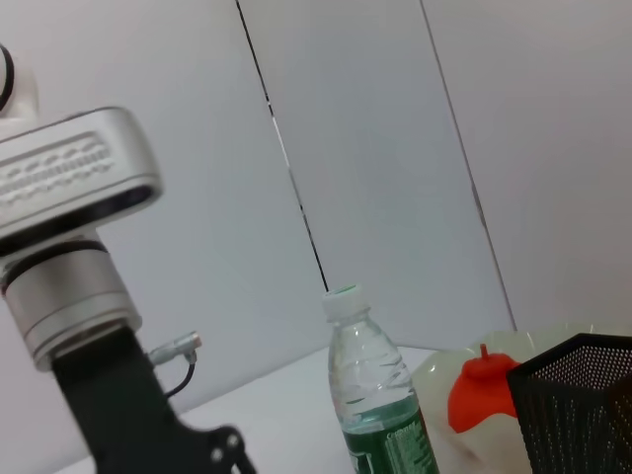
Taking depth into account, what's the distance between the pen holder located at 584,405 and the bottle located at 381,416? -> 5.5 in
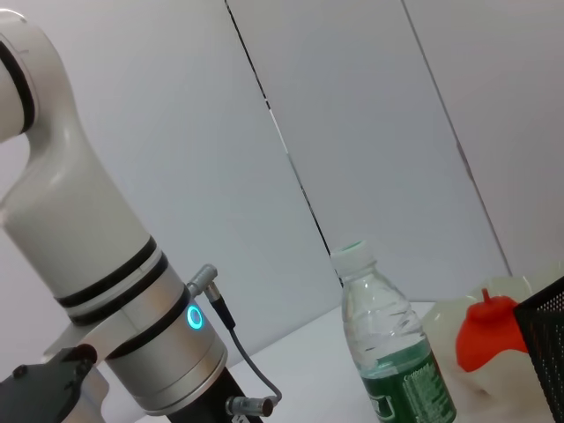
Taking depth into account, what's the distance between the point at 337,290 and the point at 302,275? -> 3.0 in
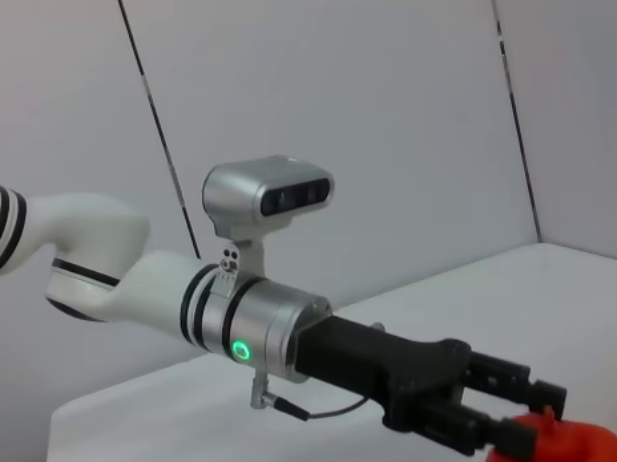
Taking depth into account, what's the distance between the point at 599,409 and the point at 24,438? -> 24.0 in
